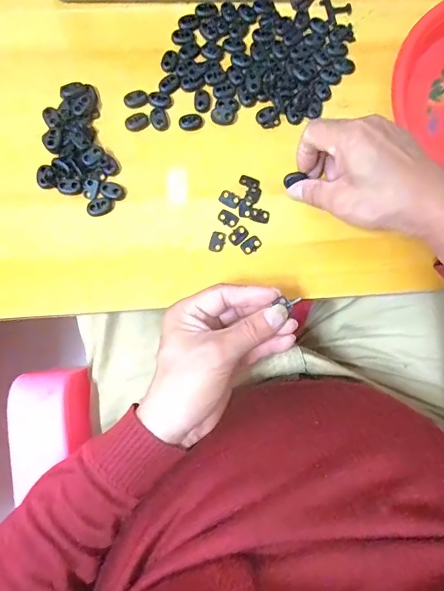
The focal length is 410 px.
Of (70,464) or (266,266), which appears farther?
(266,266)

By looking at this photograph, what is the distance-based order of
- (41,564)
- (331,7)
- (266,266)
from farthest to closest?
(331,7)
(266,266)
(41,564)

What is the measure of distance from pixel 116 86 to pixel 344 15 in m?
0.238

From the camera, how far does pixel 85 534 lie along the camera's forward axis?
11.09 inches

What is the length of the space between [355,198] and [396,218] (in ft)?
0.110

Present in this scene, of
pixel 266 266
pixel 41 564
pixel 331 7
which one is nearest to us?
pixel 41 564

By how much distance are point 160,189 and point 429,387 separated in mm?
318

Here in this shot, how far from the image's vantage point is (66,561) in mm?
277

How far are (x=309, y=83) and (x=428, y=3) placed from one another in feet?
0.543

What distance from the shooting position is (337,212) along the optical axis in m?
0.330

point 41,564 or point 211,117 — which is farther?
point 211,117

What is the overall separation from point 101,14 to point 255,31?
0.496 feet

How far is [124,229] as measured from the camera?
372 millimetres

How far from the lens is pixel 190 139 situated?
38.1 cm

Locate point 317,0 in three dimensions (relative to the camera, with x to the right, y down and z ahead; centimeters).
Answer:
(9.5, -29.4, 41.0)

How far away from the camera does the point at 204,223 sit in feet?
1.217

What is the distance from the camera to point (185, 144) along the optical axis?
38.0 cm

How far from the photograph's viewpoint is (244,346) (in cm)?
29.7

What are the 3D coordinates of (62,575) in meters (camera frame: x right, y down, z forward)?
(-0.107, 0.188, 0.276)

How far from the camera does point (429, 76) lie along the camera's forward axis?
0.408 meters

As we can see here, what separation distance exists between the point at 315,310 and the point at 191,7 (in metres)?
0.349

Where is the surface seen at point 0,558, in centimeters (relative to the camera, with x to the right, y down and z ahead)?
(-14.9, 17.6, 27.6)
